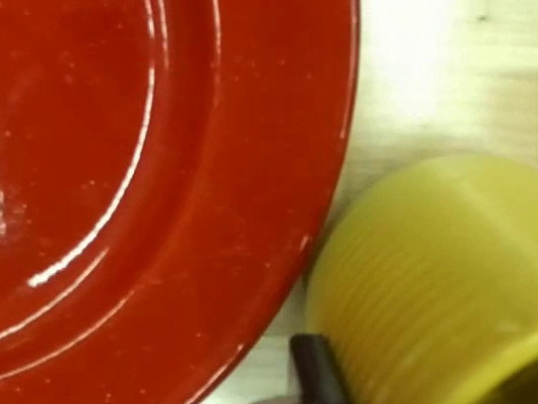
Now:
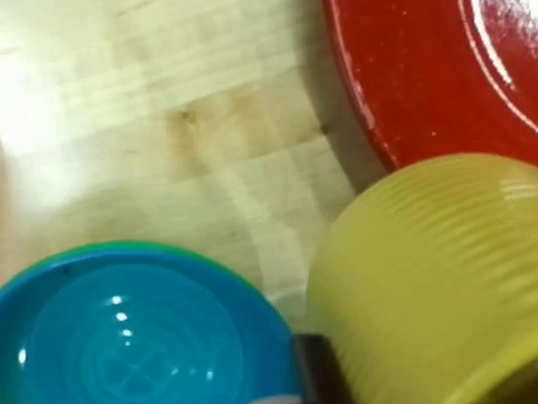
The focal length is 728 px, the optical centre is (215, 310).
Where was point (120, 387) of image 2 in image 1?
out of view
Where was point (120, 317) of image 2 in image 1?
out of view
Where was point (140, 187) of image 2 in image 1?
out of view
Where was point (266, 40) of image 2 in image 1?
out of view
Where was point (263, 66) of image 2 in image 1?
out of view
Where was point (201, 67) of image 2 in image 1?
out of view
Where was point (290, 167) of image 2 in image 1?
out of view
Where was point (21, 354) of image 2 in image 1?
out of view
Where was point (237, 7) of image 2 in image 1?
out of view
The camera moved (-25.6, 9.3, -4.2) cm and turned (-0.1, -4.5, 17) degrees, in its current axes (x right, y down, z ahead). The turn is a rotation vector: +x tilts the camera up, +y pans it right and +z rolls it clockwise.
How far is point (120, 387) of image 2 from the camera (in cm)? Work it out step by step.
In image 1: out of view, so can't triangulate
Estimated depth ≈ 28.1 cm
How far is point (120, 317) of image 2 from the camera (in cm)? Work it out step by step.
In image 1: out of view, so can't triangulate
Estimated depth ≈ 27.2 cm
